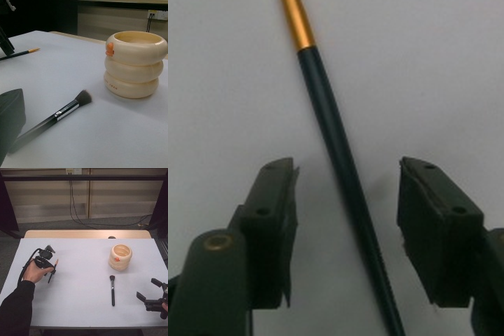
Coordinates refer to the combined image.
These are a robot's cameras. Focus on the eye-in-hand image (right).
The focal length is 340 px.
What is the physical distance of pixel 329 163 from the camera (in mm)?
121

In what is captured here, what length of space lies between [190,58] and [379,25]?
6.8cm

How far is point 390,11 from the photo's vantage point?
123 mm

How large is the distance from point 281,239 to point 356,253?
0.193 feet

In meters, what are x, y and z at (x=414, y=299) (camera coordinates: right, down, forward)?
(0.028, 0.047, 0.125)

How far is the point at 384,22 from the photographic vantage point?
0.404 feet

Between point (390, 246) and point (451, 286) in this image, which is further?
point (390, 246)

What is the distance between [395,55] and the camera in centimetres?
12.4

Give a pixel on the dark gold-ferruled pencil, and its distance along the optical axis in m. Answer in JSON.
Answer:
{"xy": [339, 150], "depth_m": 0.119}

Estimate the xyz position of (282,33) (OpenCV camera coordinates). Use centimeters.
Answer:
(-1.9, -4.8, 11.9)

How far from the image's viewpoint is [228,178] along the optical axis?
0.117 m

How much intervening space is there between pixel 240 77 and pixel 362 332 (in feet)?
0.330

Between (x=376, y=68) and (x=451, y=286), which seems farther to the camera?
(x=376, y=68)

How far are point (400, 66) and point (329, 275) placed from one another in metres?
0.079

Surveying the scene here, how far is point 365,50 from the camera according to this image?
0.122m

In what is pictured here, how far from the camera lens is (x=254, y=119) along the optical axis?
0.118m

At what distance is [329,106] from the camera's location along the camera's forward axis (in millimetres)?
118
